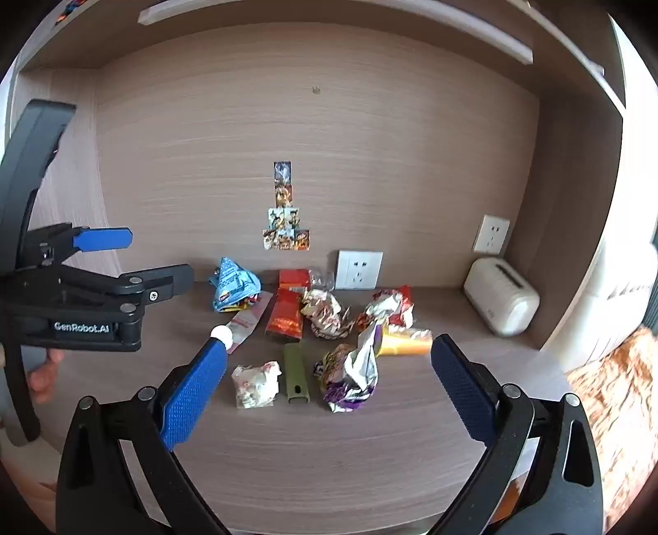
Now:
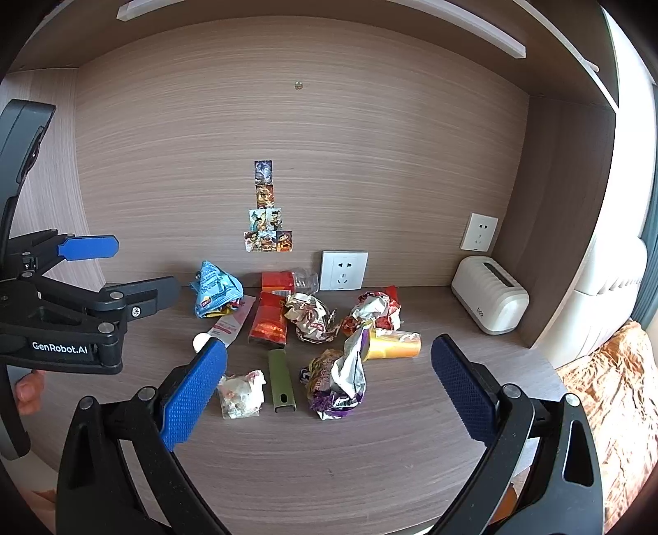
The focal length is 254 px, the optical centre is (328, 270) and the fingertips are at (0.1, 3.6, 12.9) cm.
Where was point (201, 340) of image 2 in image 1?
[218, 332]
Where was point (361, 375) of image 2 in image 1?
[373, 368]
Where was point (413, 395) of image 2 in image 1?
[423, 391]
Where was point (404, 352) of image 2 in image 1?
[415, 349]
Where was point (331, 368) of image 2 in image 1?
[344, 360]
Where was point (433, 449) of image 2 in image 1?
[441, 445]
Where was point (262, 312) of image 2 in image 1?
[279, 308]
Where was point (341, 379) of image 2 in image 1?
[354, 371]
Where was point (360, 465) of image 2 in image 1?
[369, 458]
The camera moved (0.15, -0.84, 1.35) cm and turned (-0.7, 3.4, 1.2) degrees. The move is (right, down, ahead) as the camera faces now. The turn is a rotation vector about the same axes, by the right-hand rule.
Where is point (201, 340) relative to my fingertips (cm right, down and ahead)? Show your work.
Same point in image 1: (218, 332)
Lens distortion: too large to triangulate
Depth ~ 29.9 cm
Right of the camera ~ -17.0 cm
Down from the camera ~ 9.4 cm
Offset = (right, down, depth) - fingertips = (-17.0, 9.4, 29.9) - (0.1, 3.6, 12.9) = (-17.1, 5.8, 17.0) cm
Would the fingertips close on that exact spot? no
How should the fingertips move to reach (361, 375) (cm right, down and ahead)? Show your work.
Same point in image 1: (373, 368)
Lens distortion: too large to triangulate
Depth ~ 25.8 cm
Right of the camera ~ 3.6 cm
Down from the camera ~ 11.4 cm
Offset = (right, down, depth) - fingertips = (3.6, 11.4, 25.8) - (0.1, 3.6, 12.9) = (3.5, 7.8, 12.9) cm
Would the fingertips close on that exact spot? no
